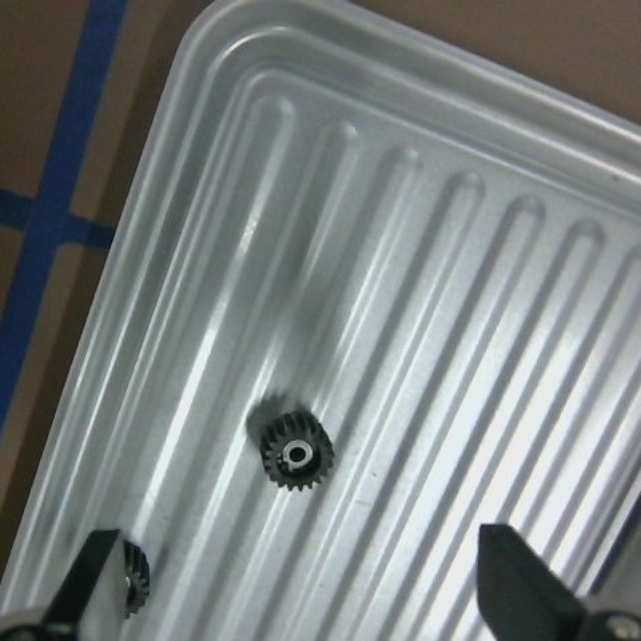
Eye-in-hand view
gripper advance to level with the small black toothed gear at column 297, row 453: 3 cm
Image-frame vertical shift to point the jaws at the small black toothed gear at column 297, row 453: up
